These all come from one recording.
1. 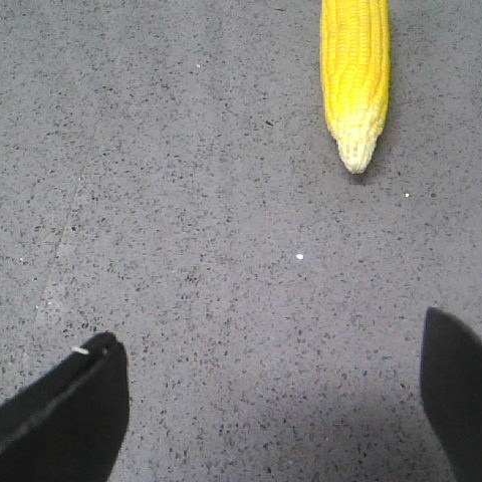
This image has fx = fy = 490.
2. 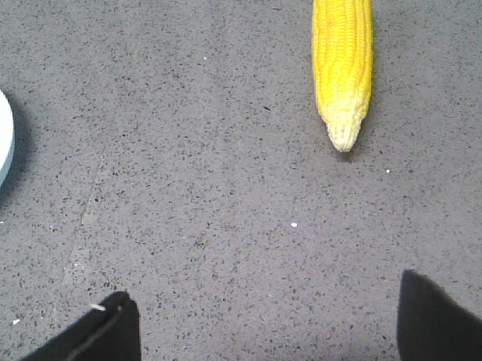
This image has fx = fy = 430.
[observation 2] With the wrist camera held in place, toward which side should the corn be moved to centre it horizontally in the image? Left
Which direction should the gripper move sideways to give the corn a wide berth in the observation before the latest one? Left
